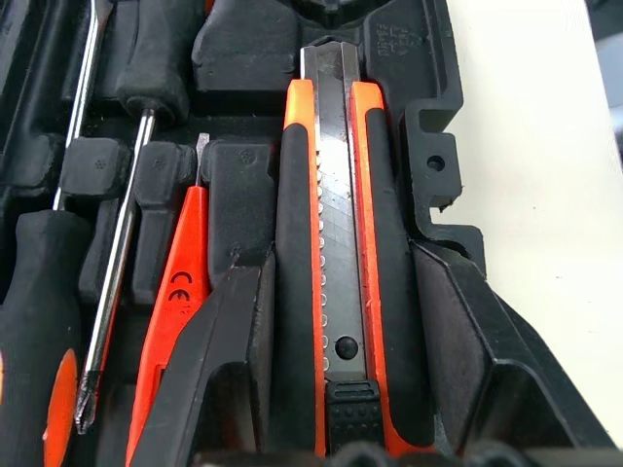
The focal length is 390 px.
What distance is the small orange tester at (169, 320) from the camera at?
9.6 centimeters.
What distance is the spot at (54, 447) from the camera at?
9.0 centimeters.
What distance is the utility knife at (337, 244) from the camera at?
9.4 centimeters.
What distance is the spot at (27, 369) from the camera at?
9.2 centimeters.
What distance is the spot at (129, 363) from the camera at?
10.1 centimeters.
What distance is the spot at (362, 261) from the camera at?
9.2 centimeters.
